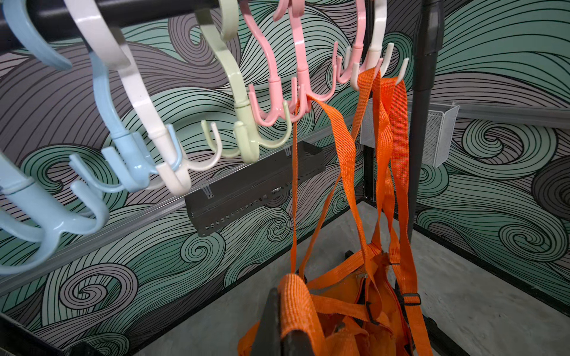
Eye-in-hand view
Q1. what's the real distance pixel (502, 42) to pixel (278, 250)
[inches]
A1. Looks like 34.1 in.

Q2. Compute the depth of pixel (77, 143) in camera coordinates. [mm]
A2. Approximately 441 mm.

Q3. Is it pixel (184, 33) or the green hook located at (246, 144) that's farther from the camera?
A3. Pixel (184, 33) is further.

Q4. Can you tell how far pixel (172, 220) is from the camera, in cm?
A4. 60.2 cm.

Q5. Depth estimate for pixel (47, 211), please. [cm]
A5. The depth is 13.5 cm.

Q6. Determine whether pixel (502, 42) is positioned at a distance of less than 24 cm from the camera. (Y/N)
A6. N.

